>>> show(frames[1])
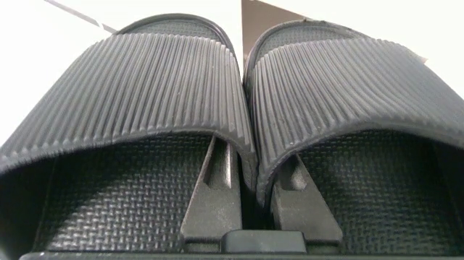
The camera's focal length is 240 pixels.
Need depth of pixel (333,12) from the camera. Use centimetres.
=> Roughly 38.0 cm
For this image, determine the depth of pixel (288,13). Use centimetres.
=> Roughly 38.5 cm
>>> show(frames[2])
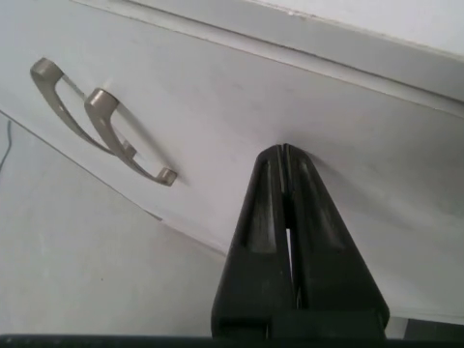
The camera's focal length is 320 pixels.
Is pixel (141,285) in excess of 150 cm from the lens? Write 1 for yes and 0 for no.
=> 0
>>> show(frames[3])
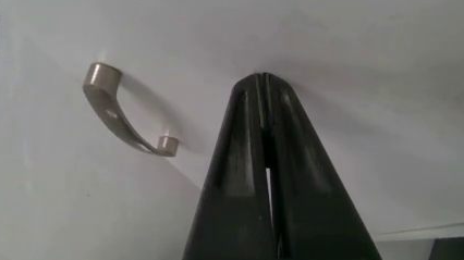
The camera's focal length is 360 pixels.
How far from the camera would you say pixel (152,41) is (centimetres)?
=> Roughly 18.2 cm
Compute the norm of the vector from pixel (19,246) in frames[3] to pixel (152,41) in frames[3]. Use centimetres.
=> Roughly 104.4 cm
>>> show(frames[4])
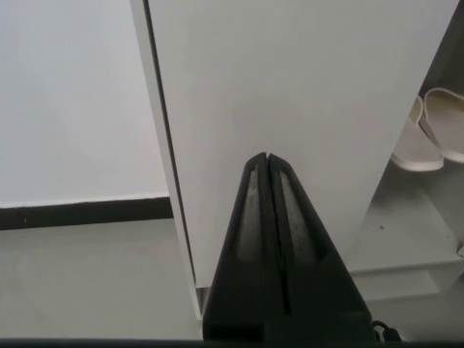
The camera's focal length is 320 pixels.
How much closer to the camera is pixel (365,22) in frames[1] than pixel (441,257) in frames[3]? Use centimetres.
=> 40.7 cm
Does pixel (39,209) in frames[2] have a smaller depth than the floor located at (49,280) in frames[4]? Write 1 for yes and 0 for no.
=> 0
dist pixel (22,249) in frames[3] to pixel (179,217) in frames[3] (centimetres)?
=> Roughly 43.8 cm
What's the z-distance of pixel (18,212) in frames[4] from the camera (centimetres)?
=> Roughly 83.7 cm
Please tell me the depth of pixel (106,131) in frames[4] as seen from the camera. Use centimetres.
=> Roughly 70.2 cm
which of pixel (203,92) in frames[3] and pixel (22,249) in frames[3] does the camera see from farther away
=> Pixel (22,249) in frames[3]
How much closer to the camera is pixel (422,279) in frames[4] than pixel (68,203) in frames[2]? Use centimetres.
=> 44.1 cm
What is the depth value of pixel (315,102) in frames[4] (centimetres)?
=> Roughly 32.1 cm
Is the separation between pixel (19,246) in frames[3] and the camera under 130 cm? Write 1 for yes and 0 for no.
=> 1
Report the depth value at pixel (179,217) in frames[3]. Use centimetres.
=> Roughly 99.5 cm
